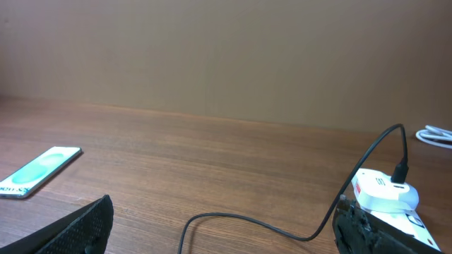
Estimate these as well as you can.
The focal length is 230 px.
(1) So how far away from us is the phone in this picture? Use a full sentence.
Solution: The distance from the camera to the phone is 377 millimetres.
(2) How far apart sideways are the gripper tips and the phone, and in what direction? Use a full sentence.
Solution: The sideways correction needed to align the end effector with the phone is 338 millimetres to the left.
